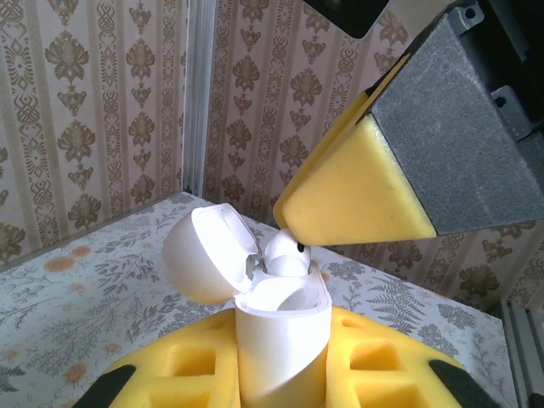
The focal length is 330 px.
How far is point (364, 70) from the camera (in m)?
0.600
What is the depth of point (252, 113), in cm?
73.4
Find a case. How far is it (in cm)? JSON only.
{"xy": [276, 336], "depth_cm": 6.5}
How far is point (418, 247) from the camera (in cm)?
66.0
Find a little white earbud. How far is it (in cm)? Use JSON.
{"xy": [286, 255], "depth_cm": 9.2}
